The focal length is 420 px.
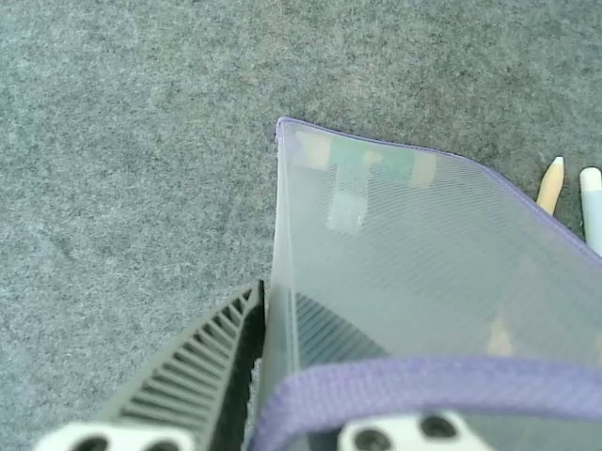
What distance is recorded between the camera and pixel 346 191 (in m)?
0.227

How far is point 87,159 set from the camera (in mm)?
254

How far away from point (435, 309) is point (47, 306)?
216 mm

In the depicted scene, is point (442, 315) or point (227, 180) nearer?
point (442, 315)

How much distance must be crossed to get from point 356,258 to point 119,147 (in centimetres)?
16.1

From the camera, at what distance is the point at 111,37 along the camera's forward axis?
258 millimetres

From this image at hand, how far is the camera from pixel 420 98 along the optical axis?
0.874ft

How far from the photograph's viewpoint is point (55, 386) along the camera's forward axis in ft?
0.809

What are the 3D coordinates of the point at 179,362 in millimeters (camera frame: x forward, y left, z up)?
(95, 27, -31)

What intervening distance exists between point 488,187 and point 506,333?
0.104 m

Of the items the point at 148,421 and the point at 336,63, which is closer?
the point at 148,421

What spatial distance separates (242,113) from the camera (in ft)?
0.852

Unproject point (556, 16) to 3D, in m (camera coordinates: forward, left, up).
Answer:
(0.273, -0.166, 0.135)

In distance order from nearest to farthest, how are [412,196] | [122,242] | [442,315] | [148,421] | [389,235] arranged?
[148,421] → [442,315] → [389,235] → [412,196] → [122,242]

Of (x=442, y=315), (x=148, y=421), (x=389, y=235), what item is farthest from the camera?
(x=389, y=235)

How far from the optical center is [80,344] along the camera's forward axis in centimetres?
24.8

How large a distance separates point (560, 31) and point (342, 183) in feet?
0.595

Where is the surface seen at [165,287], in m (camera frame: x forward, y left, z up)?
(0.252, 0.079, -0.037)

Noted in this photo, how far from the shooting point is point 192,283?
253 millimetres

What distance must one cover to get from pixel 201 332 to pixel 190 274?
0.153m

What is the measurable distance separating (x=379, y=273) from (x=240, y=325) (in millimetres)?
88

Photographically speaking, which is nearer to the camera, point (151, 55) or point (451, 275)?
point (451, 275)

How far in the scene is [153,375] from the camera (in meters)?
0.091
